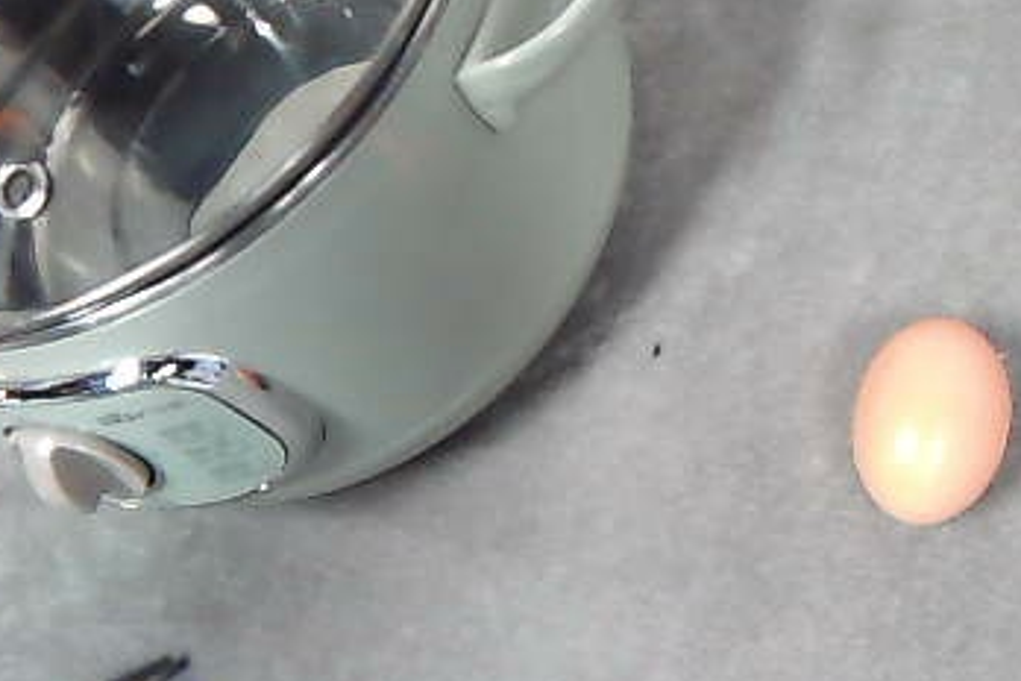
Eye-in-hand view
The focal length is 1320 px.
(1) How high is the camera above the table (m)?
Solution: Approx. 0.36 m.
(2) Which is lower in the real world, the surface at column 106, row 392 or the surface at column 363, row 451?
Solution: The surface at column 363, row 451.
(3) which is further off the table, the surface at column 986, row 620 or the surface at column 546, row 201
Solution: The surface at column 546, row 201.
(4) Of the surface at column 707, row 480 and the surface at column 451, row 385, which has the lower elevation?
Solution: The surface at column 707, row 480.
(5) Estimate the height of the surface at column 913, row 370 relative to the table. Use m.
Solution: Approx. 0.04 m.
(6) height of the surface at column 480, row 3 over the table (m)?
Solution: Approx. 0.12 m.
